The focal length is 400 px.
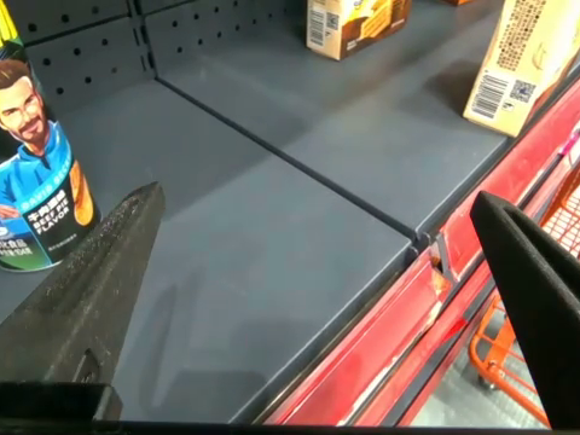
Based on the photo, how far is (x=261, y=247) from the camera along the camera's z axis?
0.820 ft

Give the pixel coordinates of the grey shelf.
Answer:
(300,180)

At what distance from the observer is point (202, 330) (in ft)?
0.69

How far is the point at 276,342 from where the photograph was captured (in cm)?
20.5

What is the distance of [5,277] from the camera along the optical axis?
22.6cm
